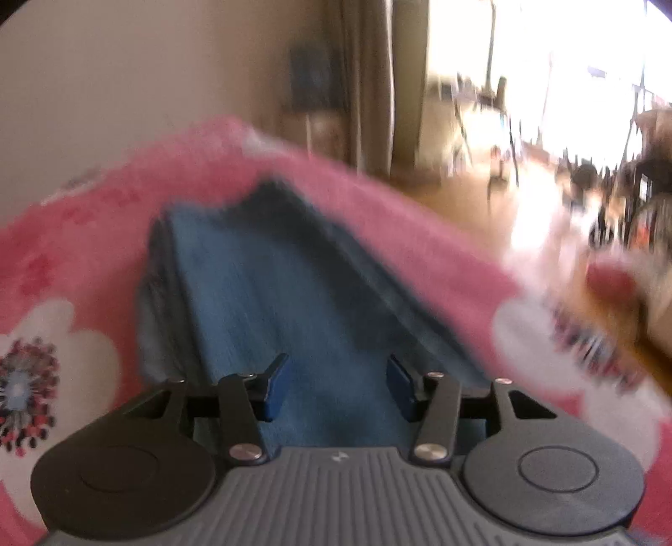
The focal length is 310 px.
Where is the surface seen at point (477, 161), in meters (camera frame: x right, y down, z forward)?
(0.948, -0.886, 1.891)

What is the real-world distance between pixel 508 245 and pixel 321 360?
4.357ft

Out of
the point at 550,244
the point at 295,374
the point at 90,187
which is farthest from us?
the point at 550,244

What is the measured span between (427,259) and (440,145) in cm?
170.3

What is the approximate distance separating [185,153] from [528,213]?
5.382 feet

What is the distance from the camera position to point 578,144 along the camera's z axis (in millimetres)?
1748

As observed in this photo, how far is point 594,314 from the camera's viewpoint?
0.939 metres

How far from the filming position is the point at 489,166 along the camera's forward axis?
72.67 inches

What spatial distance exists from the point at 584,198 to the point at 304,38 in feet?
5.636

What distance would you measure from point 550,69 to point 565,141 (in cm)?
61.1

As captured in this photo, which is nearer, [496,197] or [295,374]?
[295,374]

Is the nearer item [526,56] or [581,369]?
[581,369]

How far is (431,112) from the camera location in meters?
1.477

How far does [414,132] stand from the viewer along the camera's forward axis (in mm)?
1533

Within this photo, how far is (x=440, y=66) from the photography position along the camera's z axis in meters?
1.337

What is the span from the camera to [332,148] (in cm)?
154.2

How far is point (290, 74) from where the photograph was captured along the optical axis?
1295mm

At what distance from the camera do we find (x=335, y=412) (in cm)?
15.6

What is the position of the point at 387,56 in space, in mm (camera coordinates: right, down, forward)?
(219, -1048, 1123)

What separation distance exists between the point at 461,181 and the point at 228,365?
1.850 meters

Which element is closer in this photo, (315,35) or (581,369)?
(581,369)

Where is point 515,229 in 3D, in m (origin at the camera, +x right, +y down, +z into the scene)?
(0.854, -0.296, 1.340)

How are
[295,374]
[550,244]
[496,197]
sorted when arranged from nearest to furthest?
[295,374], [550,244], [496,197]
